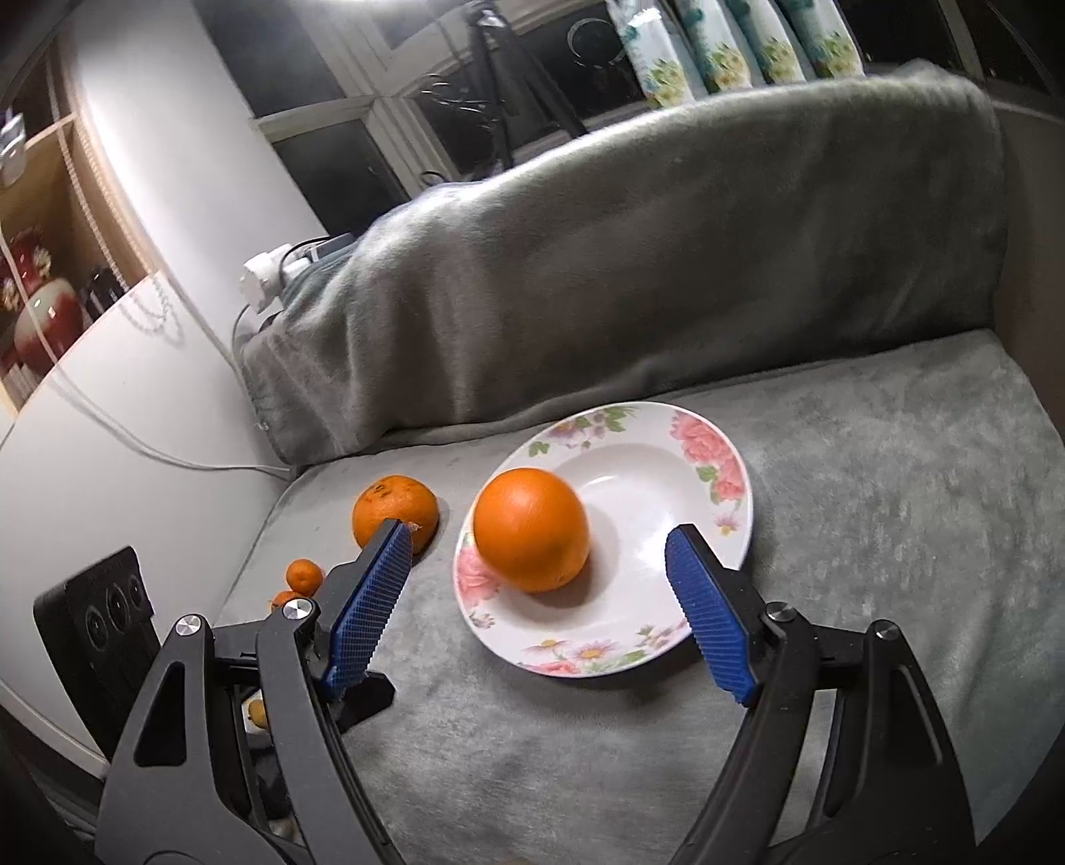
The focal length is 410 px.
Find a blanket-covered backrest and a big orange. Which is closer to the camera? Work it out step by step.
Blanket-covered backrest: pixel (666, 267), depth ~ 24.6 cm
Big orange: pixel (531, 529), depth ~ 20.0 cm
Compare the depths: 20.0 < 24.6
Closer: big orange
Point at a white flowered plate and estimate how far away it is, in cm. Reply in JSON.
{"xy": [639, 480], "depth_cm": 25.3}
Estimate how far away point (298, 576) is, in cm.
32.3
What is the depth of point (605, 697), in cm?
16.6
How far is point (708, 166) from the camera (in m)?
0.192
